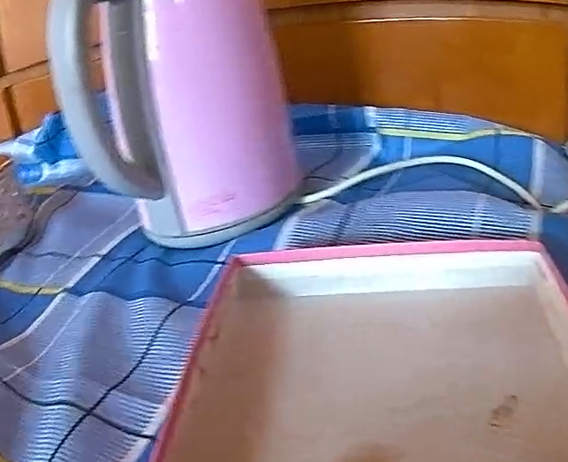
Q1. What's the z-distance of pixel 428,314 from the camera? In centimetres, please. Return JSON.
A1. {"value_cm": 29.4}

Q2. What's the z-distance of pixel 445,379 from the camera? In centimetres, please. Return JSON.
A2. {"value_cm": 24.6}

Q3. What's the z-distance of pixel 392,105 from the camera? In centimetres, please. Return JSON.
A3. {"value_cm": 55.9}

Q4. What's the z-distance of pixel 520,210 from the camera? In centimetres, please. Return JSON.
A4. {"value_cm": 35.9}

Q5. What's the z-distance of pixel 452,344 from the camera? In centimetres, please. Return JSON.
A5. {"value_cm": 26.7}

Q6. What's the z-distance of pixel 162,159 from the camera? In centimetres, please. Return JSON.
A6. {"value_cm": 39.3}

